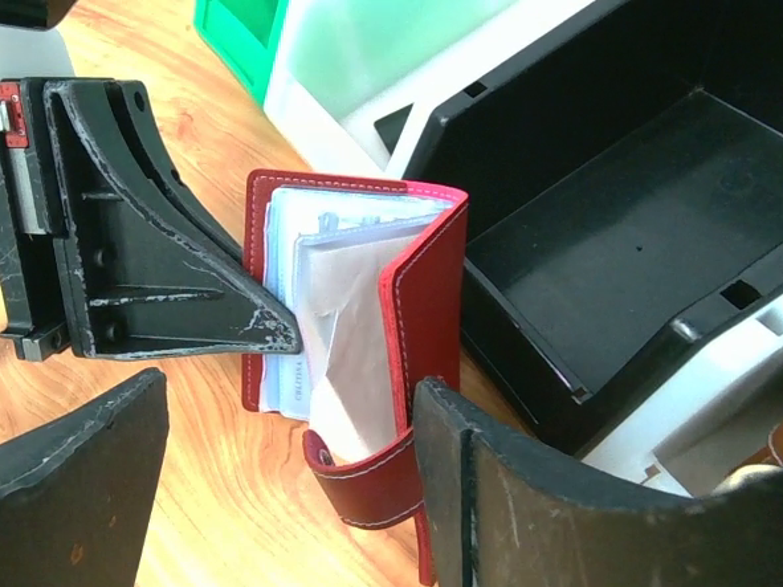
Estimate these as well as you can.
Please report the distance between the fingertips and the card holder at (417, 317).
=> 4 cm
